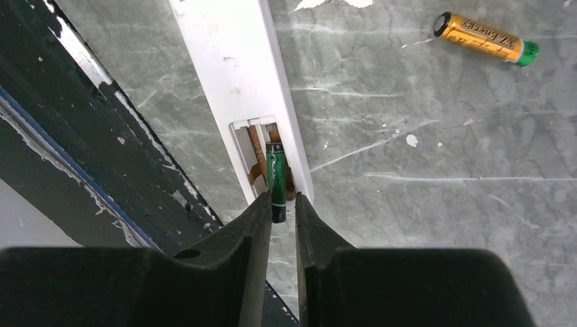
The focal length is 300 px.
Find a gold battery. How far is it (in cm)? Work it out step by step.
Position in the image: (455, 28)
Endpoints: (436, 21), (535, 57)
Size in the image = √((535 − 436)² + (57 − 21)²) = 105 px
Physical size ≈ 4.3 cm
Depth = focal length × physical size / size in the image = 300 × 4.3 / 105 = 12.3 cm
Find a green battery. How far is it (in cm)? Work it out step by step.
Position in the image: (275, 151)
Endpoints: (275, 142), (277, 222)
Size in the image = √((277 − 275)² + (222 − 142)²) = 80 px
Physical size ≈ 4.3 cm
Depth = focal length × physical size / size in the image = 300 × 4.3 / 80 = 16.1 cm
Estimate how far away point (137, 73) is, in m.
0.152
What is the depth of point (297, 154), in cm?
14.5
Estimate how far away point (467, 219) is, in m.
0.187
